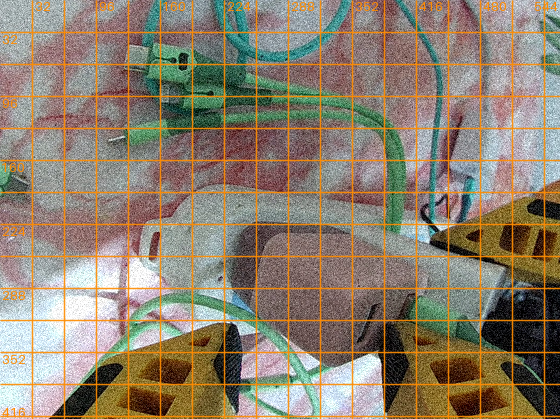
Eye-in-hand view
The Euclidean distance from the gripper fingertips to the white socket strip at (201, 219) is 41 millimeters.
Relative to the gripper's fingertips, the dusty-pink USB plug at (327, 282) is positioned 9 millimeters to the right, 26 millimeters up and 7 millimeters back.
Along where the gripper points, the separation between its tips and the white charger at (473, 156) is 140 millimeters.
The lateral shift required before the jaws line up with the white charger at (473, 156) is 127 millimeters to the right.
